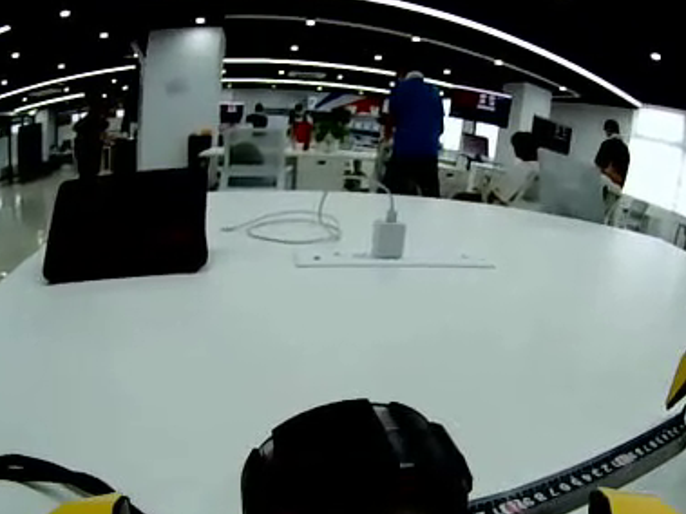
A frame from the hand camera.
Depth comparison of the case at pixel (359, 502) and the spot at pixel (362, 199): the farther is the spot at pixel (362, 199).
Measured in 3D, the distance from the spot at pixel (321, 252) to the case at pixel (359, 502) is 0.457 meters.
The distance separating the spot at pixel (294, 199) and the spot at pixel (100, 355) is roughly 0.701 meters.
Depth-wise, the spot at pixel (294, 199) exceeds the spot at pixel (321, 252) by 0.388 meters.
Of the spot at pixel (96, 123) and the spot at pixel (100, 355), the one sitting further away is the spot at pixel (96, 123).
